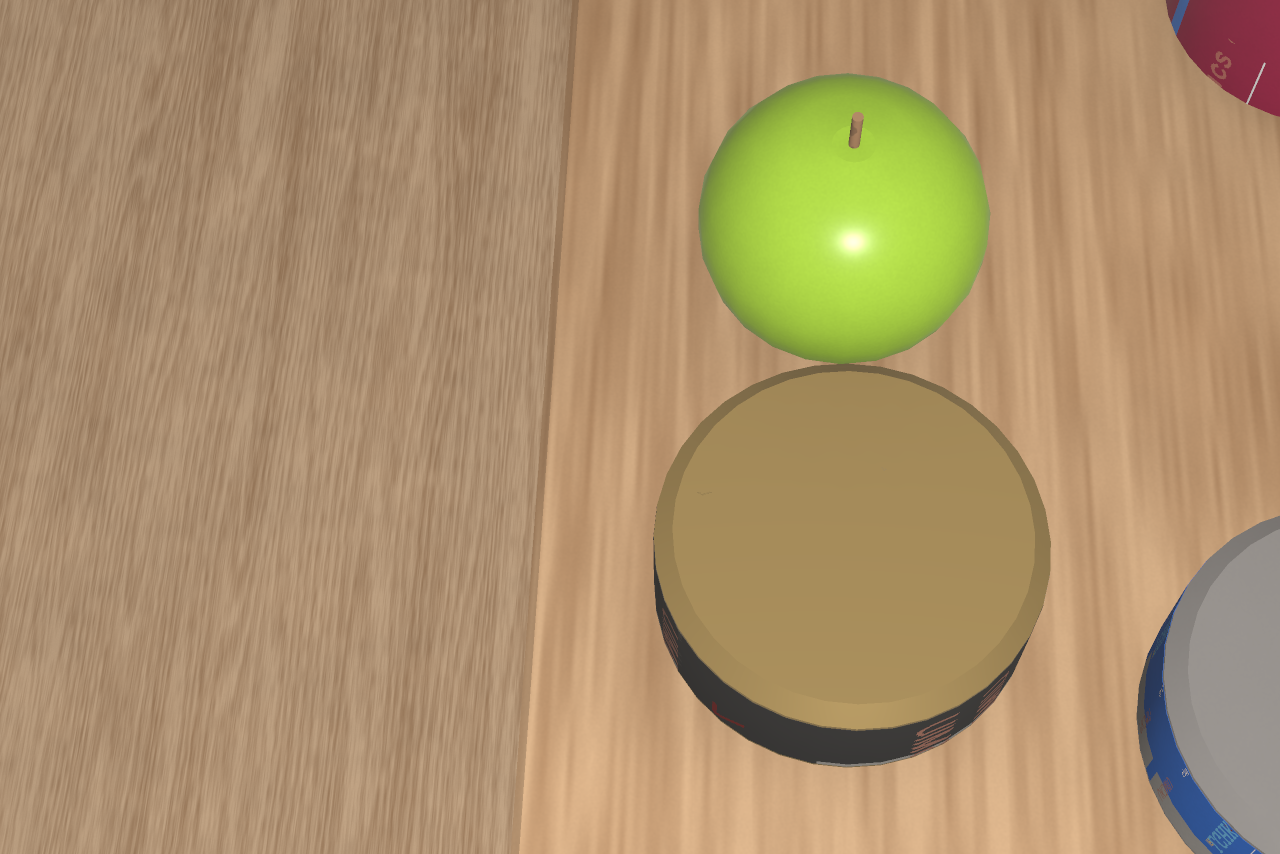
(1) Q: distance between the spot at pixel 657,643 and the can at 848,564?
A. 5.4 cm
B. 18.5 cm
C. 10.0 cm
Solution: A.
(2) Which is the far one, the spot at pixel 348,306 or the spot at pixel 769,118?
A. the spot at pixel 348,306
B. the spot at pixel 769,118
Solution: A.
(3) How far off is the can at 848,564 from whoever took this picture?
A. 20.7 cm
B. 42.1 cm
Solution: B.
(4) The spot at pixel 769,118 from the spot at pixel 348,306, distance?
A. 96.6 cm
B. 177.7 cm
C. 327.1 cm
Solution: A.
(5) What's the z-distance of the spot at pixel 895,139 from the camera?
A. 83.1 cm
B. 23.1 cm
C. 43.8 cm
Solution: C.
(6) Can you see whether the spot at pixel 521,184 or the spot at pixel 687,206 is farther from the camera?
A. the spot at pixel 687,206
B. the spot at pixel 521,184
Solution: B.
